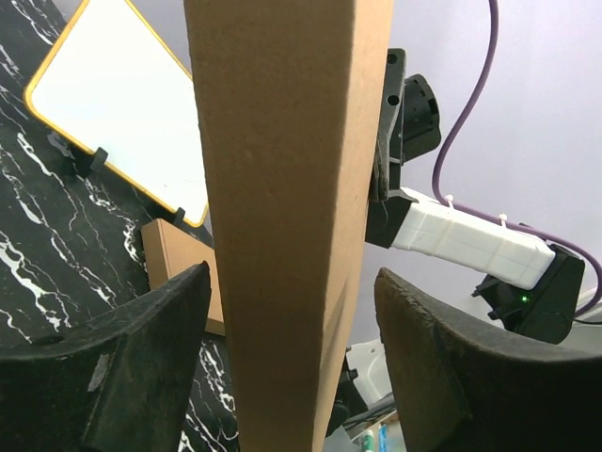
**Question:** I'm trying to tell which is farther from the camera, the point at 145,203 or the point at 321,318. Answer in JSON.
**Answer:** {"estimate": "point at 145,203"}

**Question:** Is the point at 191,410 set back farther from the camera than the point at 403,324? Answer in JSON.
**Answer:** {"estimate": true}

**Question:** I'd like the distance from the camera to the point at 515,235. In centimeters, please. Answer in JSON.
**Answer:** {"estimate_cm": 40.0}

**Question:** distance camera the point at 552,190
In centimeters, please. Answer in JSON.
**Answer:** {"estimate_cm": 66.9}

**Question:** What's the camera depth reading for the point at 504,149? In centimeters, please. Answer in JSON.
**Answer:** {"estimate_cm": 66.4}

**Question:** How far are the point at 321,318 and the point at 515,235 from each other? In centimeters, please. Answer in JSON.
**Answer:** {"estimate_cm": 38.4}

